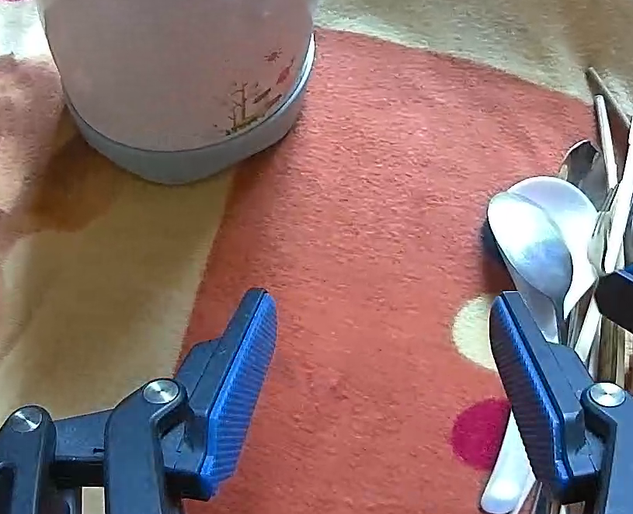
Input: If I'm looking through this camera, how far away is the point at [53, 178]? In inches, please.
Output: 6.8
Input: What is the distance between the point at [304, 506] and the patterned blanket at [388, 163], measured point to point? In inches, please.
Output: 5.4
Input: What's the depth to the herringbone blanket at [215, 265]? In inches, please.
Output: no herringbone blanket visible
